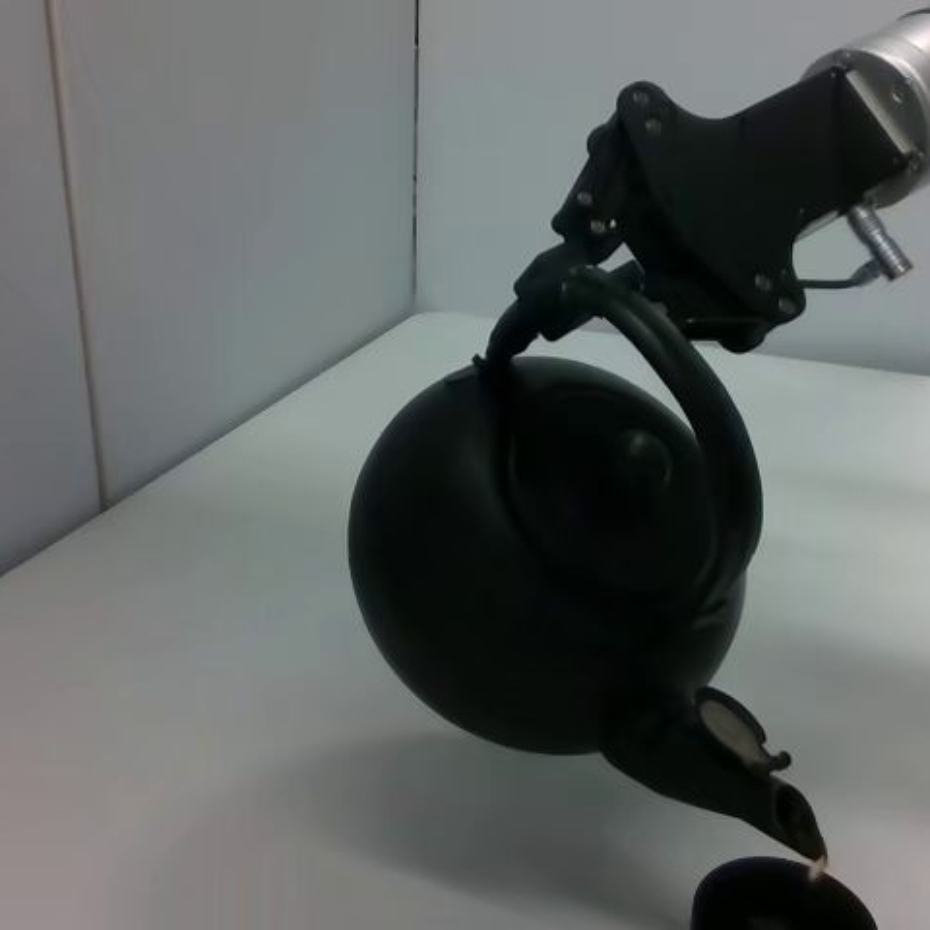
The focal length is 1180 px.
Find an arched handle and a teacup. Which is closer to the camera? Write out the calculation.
Arched handle: pixel (700, 398), depth ≈ 30.7 cm
Teacup: pixel (783, 903), depth ≈ 34.4 cm
Compare the depths: 30.7 < 34.4
Answer: arched handle
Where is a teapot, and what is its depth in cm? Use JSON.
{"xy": [541, 562], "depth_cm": 33.0}
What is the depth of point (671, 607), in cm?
32.8
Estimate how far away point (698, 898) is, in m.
0.350
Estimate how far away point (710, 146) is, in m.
0.359
